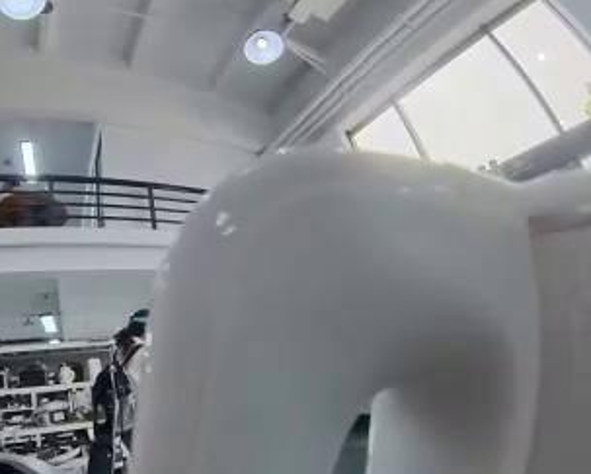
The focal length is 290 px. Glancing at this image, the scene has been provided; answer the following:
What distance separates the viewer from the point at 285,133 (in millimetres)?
4974

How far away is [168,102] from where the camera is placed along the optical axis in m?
4.401

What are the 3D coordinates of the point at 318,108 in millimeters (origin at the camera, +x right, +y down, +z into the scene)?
(405, -1912, 4674)

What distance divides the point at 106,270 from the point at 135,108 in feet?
8.872

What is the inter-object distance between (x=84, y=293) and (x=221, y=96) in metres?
3.972

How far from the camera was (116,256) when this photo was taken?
269.1 centimetres

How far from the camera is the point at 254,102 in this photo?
5426 millimetres

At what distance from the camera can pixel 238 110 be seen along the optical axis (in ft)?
17.225

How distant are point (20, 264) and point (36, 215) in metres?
0.843

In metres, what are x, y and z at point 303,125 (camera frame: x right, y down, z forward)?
(0.169, -1.728, 4.890)

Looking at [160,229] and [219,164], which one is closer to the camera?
[160,229]

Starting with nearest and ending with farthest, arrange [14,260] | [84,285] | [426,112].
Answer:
[14,260] → [84,285] → [426,112]

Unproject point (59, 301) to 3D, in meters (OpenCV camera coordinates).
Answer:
(-2.978, 0.657, 2.909)

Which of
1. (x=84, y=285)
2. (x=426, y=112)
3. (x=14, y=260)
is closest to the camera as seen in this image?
(x=14, y=260)

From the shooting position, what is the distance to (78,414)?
72.91 inches

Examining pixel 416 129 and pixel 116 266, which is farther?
pixel 416 129

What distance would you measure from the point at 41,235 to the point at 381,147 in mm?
4668

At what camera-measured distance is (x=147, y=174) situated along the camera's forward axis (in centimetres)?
380.4

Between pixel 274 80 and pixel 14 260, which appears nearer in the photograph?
pixel 14 260

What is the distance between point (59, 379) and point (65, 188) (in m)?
2.362

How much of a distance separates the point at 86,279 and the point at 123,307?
51.88 inches

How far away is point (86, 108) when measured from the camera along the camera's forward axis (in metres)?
3.516

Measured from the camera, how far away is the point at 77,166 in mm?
4547
